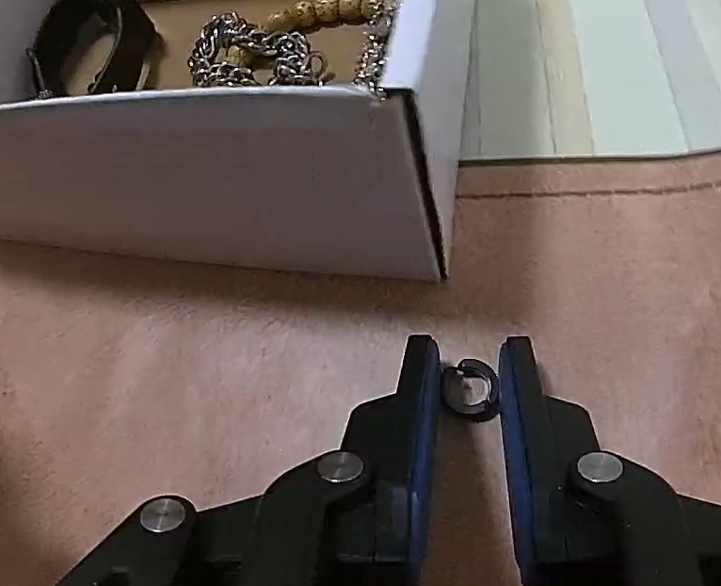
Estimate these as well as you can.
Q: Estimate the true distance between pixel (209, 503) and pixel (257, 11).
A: 166 millimeters
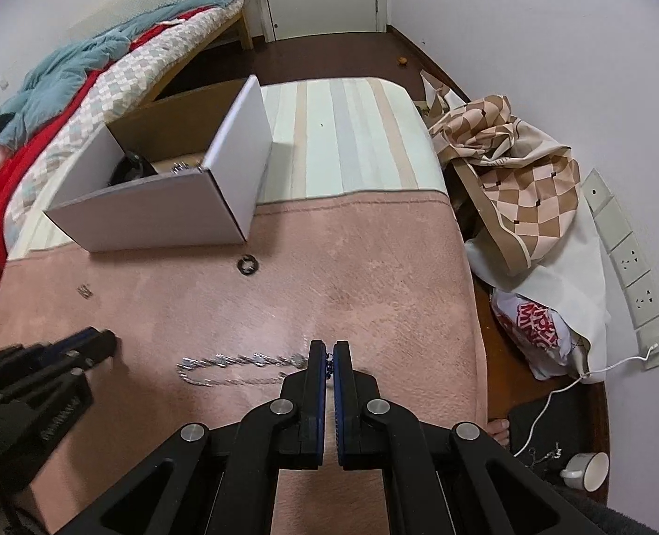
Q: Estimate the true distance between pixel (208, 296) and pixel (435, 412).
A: 154 millimeters
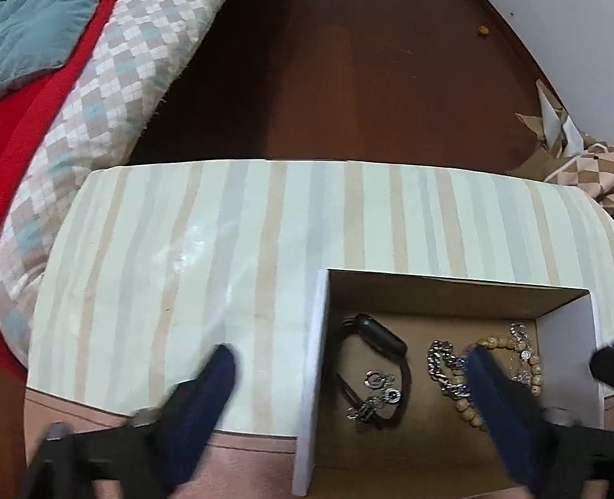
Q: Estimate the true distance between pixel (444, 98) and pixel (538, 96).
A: 445 millimeters
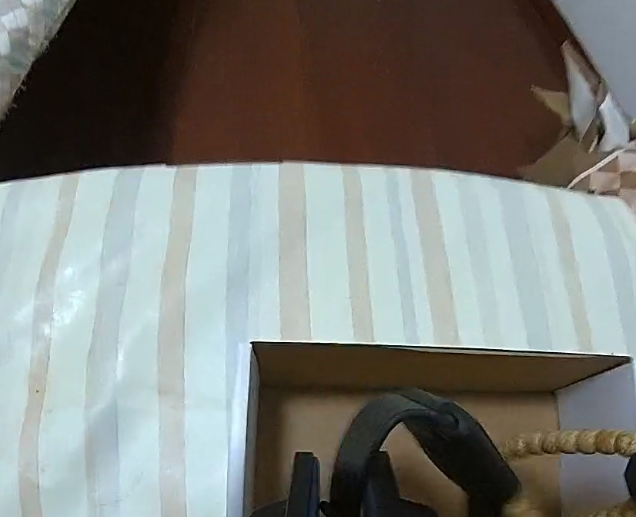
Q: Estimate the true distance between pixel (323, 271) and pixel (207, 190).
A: 87 millimeters
